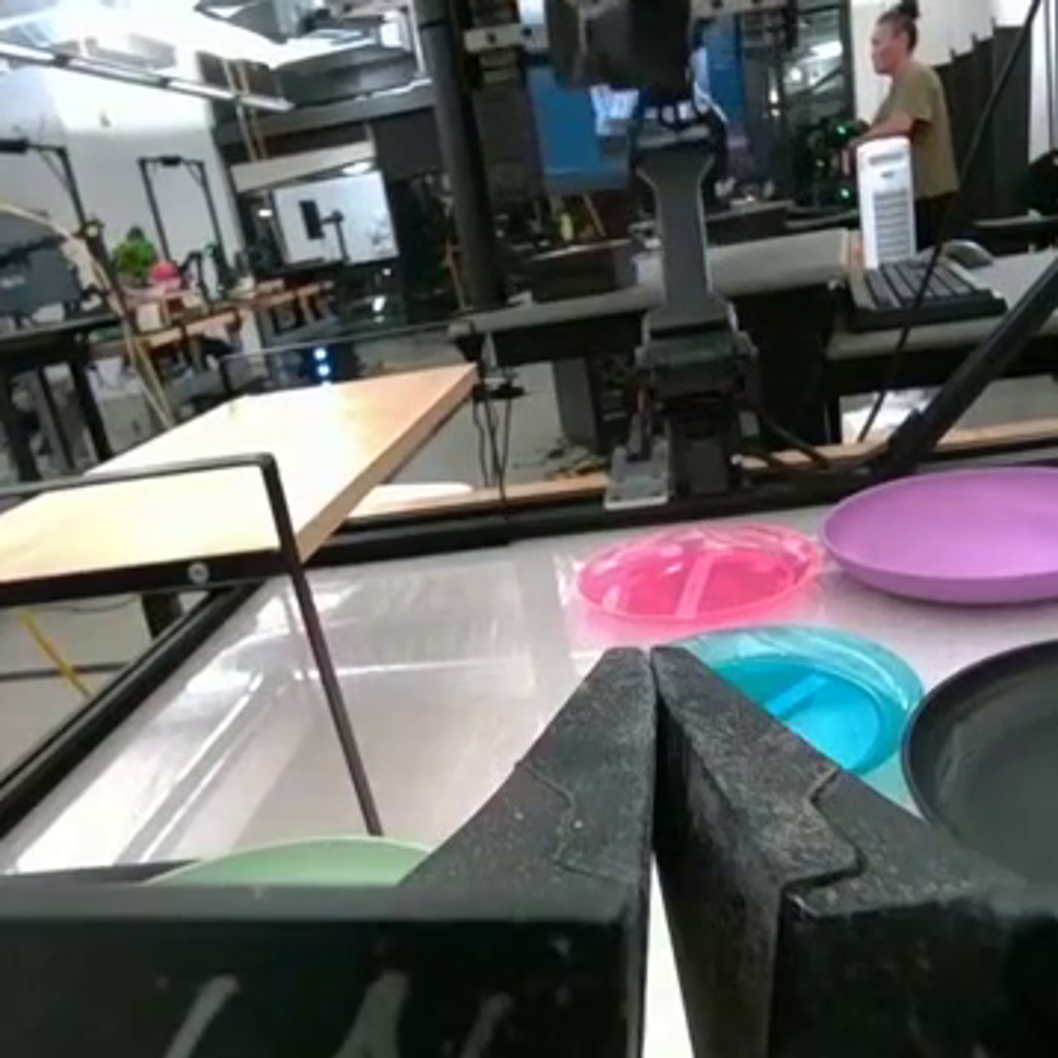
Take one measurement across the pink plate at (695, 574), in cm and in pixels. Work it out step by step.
Physical size ≈ 15.4 cm
Edges: (580, 574), (814, 574)
Apparent size = 814 - 580 = 234 px
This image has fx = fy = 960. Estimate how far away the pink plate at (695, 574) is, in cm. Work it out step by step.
Depth = focal length * physical size / apparent size = 960 * 15.4 / 234 = 63.2 cm
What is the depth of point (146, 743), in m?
0.544
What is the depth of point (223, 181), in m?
4.158
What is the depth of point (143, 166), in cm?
405.4
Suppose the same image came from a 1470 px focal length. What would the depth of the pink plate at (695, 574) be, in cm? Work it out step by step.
Depth = focal length * physical size / apparent size = 1470 * 15.4 / 234 = 96.7 cm
